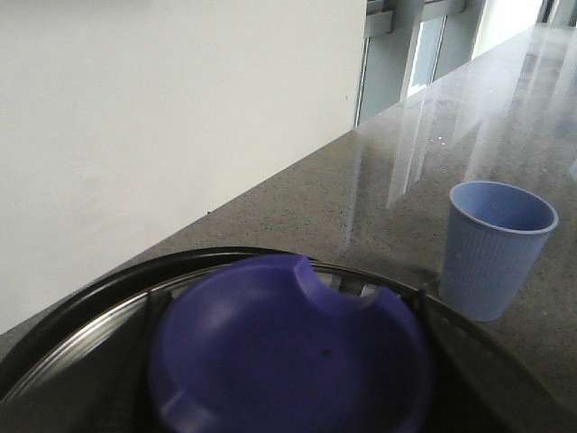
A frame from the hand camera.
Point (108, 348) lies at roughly 7.7 cm from the camera.
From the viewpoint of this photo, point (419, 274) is 44.9 cm away.
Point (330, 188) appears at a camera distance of 58.6 cm.
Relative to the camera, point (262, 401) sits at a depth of 8.1 cm.
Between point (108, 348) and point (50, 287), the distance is 35.5 cm.
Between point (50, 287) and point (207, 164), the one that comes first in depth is point (50, 287).
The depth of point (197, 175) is 48.8 cm.
